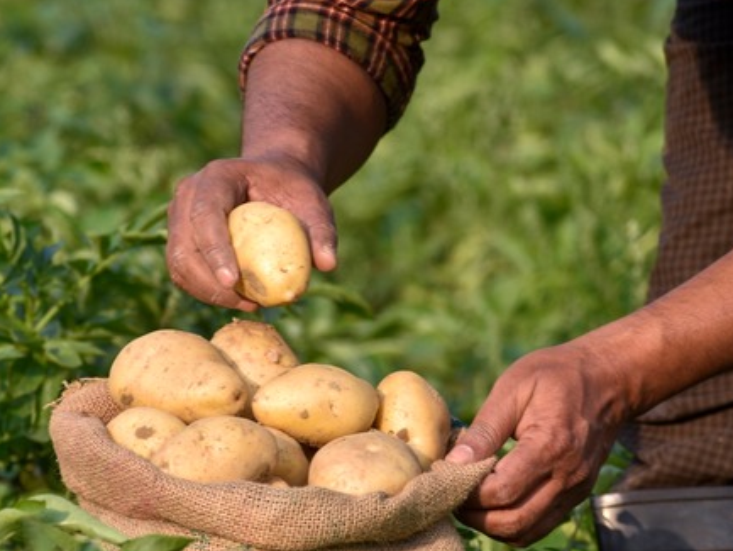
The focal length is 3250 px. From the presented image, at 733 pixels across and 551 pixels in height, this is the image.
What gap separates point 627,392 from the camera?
15.3 feet

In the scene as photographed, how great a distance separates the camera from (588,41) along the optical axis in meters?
14.2

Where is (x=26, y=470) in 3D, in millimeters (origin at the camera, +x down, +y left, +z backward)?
(348, 608, -5794)

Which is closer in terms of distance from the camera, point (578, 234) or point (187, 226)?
point (187, 226)

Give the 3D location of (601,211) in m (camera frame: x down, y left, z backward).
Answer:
(-0.20, -0.73, -10.13)

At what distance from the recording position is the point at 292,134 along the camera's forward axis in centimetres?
523

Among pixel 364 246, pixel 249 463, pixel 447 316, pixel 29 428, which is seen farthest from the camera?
pixel 364 246

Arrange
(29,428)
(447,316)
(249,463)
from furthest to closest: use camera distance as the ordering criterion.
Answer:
(447,316) > (29,428) > (249,463)

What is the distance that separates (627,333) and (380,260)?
22.1ft

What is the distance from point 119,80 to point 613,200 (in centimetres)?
244

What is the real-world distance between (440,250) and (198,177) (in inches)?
258

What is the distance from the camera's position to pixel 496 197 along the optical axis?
1130 centimetres

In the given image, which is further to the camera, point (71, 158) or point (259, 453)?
point (71, 158)

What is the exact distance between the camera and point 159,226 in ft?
20.1

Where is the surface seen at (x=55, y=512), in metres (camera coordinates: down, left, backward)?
(0.26, 0.34, -3.57)

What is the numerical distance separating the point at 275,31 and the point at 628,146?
5.26 m

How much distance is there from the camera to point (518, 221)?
11.3 m

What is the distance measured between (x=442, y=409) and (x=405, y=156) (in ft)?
24.4

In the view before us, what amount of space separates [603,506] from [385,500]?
190 centimetres

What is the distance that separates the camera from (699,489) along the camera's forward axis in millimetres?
5904

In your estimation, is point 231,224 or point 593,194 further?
point 593,194

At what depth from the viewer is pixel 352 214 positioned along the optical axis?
11.5 metres

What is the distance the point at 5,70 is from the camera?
11601 millimetres
